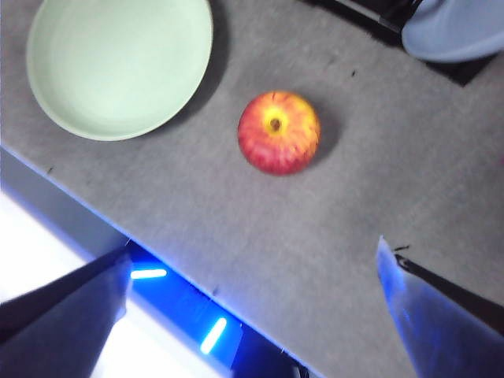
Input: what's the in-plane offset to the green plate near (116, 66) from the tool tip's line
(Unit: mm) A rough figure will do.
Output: Translate 151 millimetres to the left and 55 millimetres up.
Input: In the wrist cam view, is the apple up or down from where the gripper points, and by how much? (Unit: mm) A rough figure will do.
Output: Moving 12 millimetres up aligns it.
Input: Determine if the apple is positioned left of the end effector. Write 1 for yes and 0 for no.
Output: 0
